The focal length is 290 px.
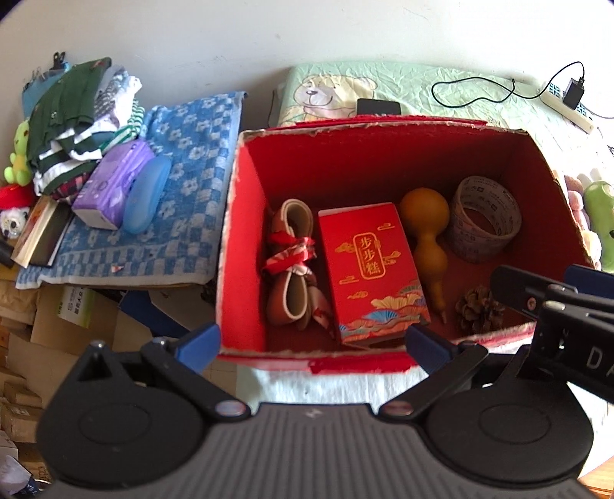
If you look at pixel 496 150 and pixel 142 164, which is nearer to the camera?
pixel 496 150

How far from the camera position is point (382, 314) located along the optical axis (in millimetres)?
234

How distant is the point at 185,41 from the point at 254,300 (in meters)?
0.592

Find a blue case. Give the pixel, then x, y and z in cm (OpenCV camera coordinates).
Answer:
[147,195], at (-25.0, -8.8, 37.1)

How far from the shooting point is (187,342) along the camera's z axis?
0.323 ft

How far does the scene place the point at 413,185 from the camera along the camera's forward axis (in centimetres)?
30.2

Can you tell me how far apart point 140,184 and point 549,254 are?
1.789 ft

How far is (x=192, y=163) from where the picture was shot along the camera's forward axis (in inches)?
16.81

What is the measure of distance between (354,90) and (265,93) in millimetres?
250

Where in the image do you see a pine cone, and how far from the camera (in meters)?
(478, 311), 0.236 meters

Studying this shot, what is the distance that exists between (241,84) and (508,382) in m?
0.707

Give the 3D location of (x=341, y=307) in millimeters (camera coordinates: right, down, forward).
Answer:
(23, 45, 239)

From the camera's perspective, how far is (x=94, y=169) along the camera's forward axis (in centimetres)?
40.0

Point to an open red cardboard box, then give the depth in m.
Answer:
(245, 230), 0.232 m

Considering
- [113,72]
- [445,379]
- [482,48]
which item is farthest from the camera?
[482,48]

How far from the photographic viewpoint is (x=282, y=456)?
0.045 m

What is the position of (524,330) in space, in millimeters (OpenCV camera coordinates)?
(132, 48, 139)

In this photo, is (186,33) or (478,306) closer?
(478,306)

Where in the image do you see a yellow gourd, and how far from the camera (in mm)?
[426,238], 275 mm

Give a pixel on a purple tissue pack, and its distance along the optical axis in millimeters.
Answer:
(113, 184), 356 millimeters

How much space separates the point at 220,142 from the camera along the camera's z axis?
0.438 metres

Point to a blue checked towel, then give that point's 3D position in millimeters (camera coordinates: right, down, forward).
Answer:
(191,184), at (-191, -109, 407)

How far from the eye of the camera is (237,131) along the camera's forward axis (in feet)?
1.508
